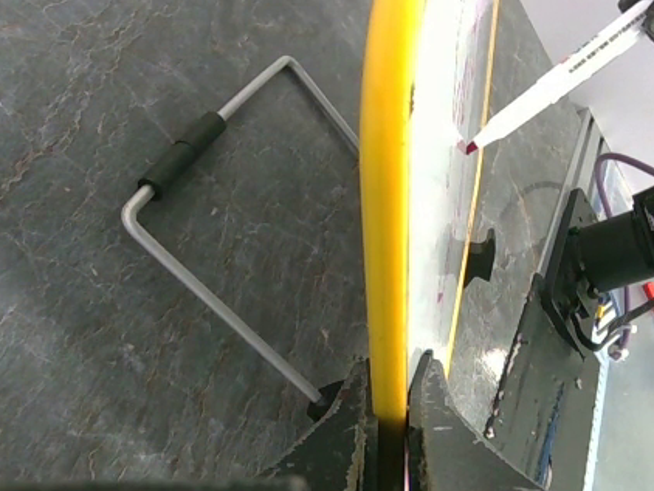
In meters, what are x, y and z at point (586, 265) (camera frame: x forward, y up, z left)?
(0.507, -0.017, -0.226)

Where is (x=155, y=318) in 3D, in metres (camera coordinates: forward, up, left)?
(0.223, -0.026, 0.060)

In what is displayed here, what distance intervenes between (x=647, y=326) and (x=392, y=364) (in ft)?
2.201

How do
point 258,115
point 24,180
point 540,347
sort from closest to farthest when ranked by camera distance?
point 24,180 → point 258,115 → point 540,347

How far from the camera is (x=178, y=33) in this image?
0.281 meters

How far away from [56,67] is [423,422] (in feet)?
0.645

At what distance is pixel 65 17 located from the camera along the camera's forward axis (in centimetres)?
24.2

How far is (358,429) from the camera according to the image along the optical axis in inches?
3.71

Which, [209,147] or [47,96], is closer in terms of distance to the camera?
[47,96]

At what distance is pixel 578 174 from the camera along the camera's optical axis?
2.123 ft

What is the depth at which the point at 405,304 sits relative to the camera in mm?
88

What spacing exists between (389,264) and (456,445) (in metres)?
0.030

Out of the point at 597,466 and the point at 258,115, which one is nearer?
the point at 258,115

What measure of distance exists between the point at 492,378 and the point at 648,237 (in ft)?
0.667

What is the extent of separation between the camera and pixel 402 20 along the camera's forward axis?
69mm

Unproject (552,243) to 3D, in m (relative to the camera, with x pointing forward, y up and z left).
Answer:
(0.521, 0.002, -0.200)

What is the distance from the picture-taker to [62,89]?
23.1 cm

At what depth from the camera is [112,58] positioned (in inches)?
9.86

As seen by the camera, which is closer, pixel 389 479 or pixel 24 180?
pixel 389 479

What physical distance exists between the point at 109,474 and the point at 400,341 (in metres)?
0.141

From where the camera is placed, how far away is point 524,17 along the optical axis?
680 millimetres

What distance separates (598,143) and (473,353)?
49.7 centimetres

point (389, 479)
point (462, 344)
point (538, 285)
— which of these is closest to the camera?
point (389, 479)
